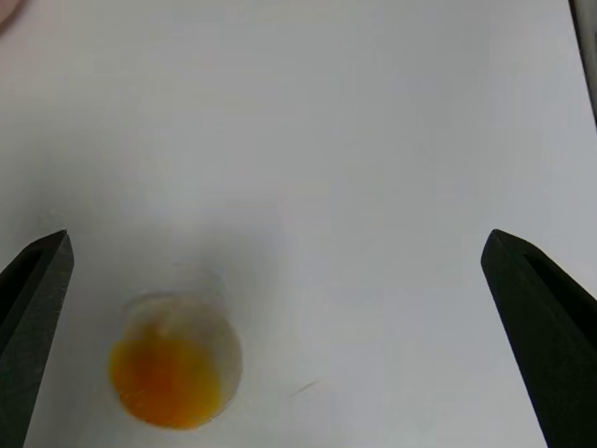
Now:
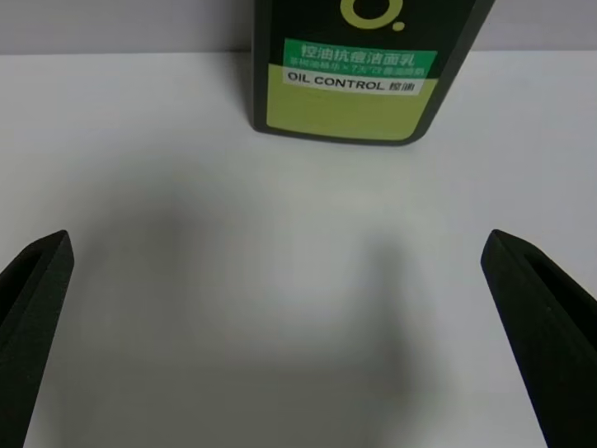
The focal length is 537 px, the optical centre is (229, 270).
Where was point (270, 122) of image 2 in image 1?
out of view
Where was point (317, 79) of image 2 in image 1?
out of view
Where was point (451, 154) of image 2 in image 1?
out of view
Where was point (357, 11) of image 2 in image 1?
out of view
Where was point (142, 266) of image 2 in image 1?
out of view
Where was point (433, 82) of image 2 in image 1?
out of view
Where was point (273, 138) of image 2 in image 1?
out of view
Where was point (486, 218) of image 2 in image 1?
out of view
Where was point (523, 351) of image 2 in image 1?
on the gripper
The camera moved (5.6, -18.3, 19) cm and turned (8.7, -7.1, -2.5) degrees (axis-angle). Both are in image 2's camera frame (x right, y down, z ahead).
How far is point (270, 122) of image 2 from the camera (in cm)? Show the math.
Same point in image 1: out of view, so can't triangulate
Depth: about 19.5 cm
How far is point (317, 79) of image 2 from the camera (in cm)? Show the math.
Same point in image 1: out of view, so can't triangulate
Depth: about 16.8 cm
